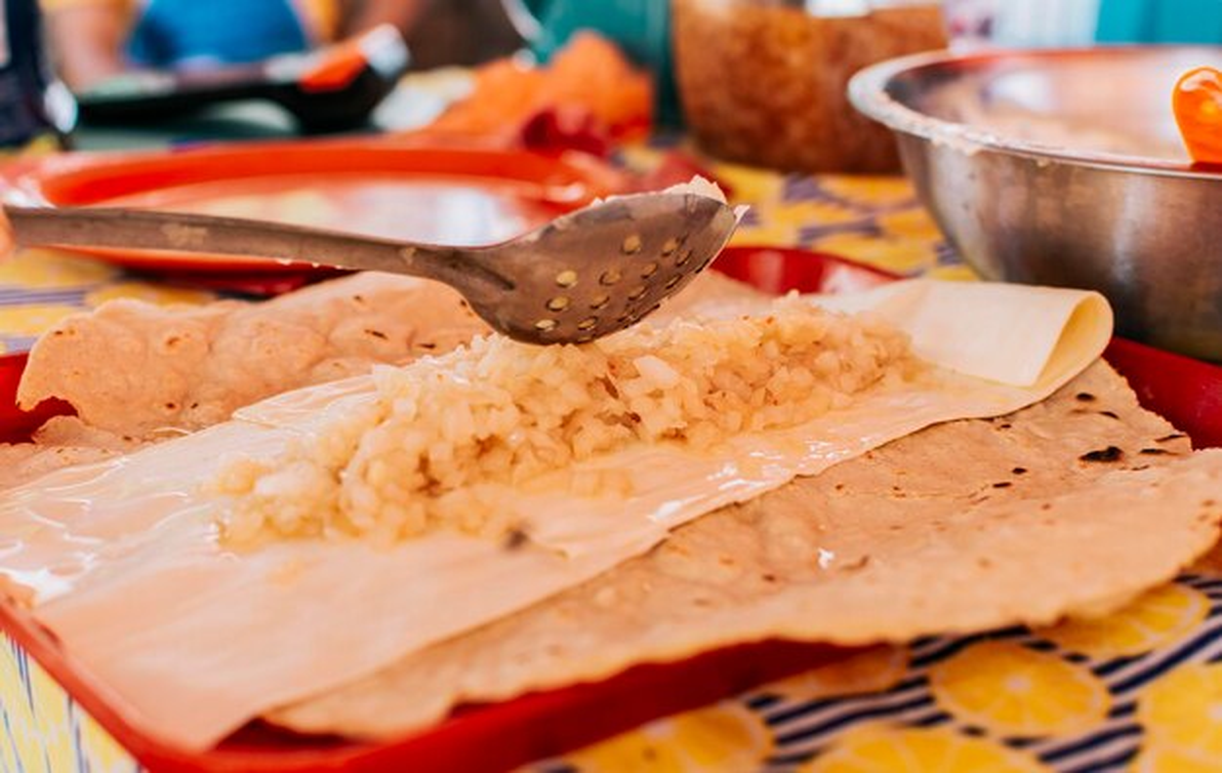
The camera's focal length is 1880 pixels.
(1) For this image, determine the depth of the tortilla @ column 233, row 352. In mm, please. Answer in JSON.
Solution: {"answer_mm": 743}
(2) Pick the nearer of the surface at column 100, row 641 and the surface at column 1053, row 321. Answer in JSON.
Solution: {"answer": "surface at column 100, row 641"}
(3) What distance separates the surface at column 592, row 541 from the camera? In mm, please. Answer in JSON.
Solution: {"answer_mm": 614}
